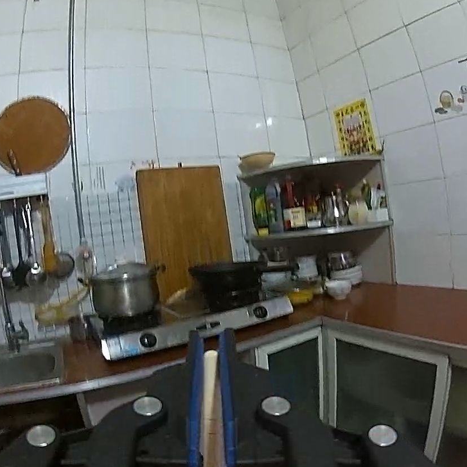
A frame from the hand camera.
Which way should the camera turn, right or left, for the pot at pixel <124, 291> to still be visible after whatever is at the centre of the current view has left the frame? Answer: left
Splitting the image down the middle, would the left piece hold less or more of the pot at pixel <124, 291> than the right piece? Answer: more
